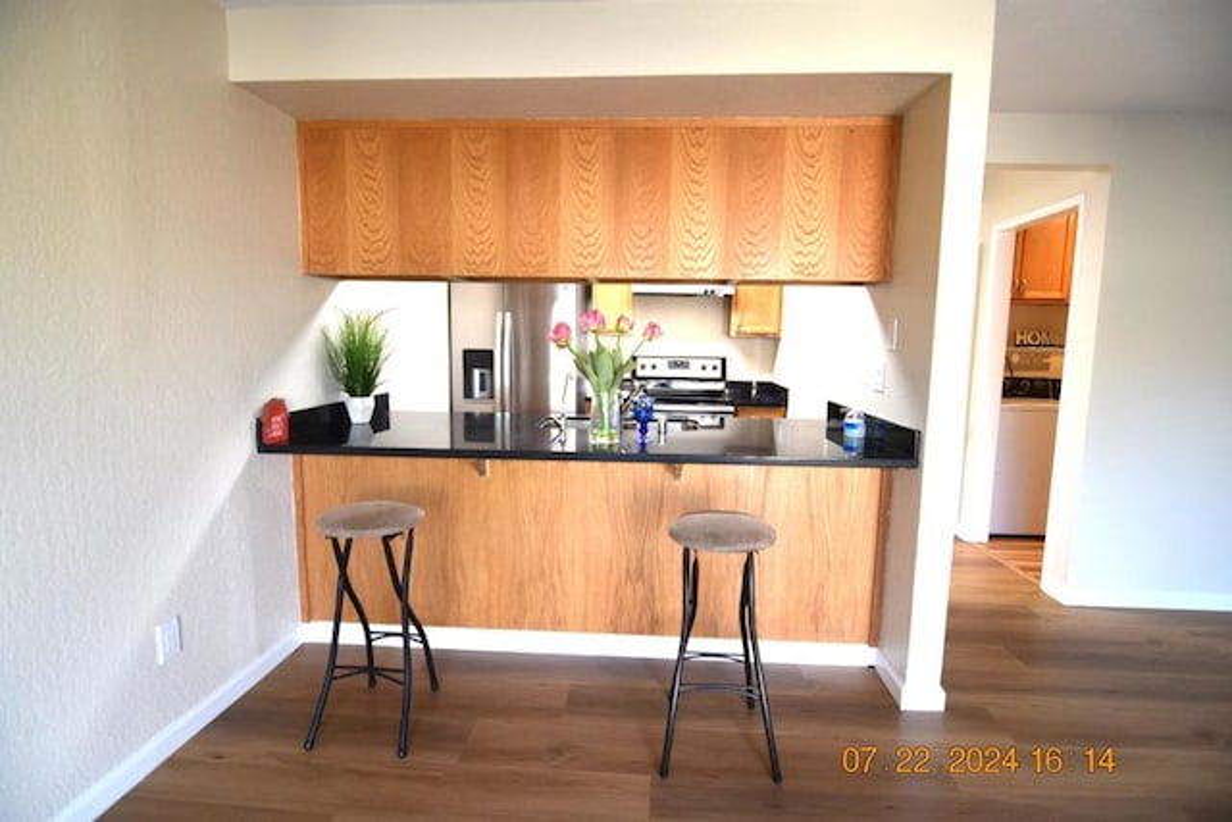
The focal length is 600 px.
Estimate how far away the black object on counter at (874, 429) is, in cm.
226.2
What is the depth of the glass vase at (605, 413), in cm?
237.3
